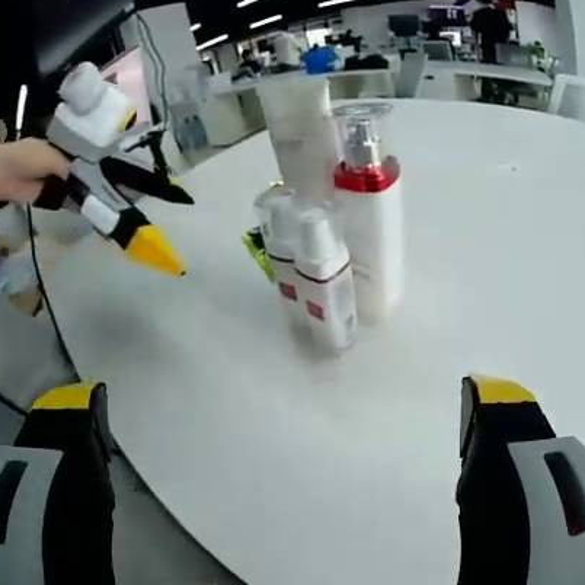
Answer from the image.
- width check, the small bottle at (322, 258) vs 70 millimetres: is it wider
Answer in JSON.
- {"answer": false}
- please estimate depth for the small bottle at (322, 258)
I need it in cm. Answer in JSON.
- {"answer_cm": 17.8}
